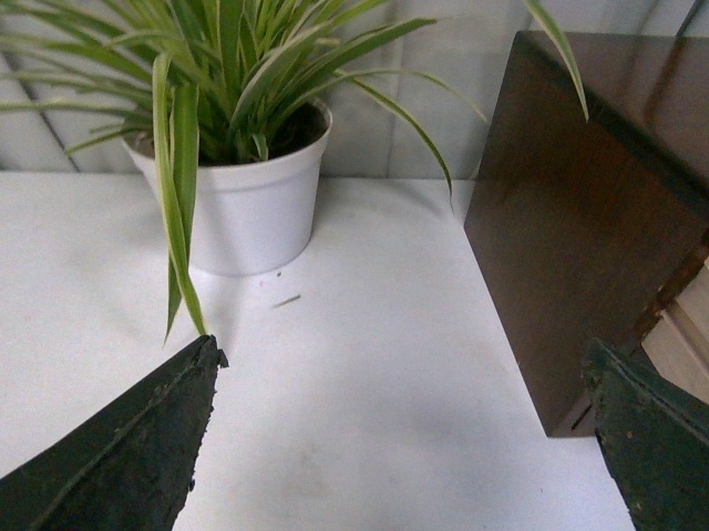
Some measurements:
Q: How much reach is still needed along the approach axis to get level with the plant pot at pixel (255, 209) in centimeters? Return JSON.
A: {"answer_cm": 26.7}
